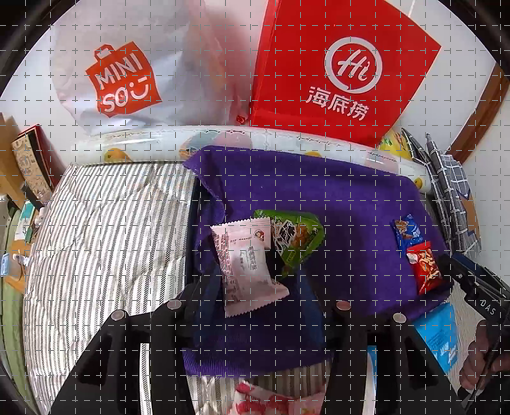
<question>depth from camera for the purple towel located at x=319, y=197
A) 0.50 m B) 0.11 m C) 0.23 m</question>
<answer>C) 0.23 m</answer>
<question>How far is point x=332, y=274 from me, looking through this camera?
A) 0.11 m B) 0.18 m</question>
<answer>B) 0.18 m</answer>
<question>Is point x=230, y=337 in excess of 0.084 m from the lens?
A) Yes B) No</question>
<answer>A) Yes</answer>
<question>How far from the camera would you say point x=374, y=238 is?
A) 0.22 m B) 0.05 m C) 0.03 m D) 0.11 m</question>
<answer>A) 0.22 m</answer>
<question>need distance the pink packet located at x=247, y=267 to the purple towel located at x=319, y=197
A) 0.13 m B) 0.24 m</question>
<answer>A) 0.13 m</answer>
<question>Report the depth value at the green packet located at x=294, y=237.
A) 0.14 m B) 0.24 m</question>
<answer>A) 0.14 m</answer>
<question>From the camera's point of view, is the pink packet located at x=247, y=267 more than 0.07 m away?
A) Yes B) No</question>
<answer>A) Yes</answer>
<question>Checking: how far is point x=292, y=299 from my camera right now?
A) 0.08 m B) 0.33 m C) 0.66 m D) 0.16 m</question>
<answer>D) 0.16 m</answer>
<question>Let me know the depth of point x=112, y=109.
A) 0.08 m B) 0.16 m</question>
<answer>B) 0.16 m</answer>
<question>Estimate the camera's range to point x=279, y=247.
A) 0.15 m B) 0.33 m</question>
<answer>A) 0.15 m</answer>
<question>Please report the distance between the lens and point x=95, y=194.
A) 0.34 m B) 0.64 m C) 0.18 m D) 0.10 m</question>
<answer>C) 0.18 m</answer>
